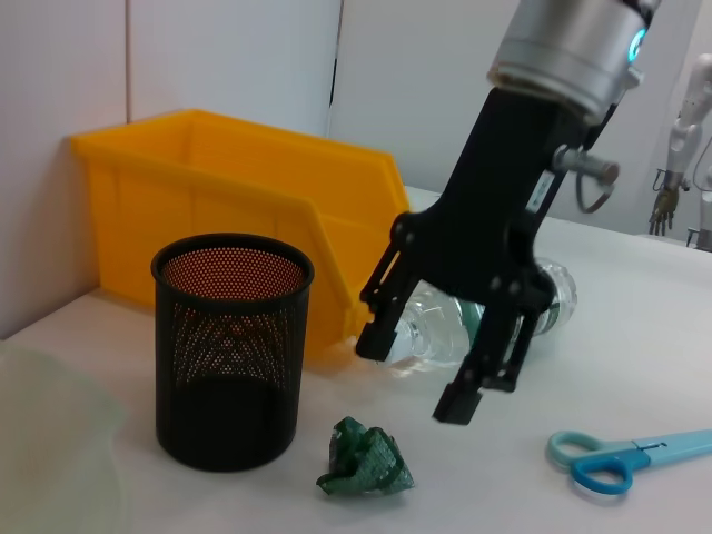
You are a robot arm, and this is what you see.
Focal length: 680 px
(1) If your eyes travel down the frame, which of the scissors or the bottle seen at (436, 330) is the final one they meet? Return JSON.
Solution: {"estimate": "the scissors"}
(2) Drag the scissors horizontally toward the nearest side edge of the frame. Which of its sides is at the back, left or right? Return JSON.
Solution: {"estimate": "left"}
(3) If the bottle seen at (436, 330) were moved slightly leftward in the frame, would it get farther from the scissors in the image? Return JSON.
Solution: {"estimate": "yes"}
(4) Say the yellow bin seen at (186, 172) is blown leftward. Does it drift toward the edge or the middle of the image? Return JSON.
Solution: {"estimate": "the edge"}
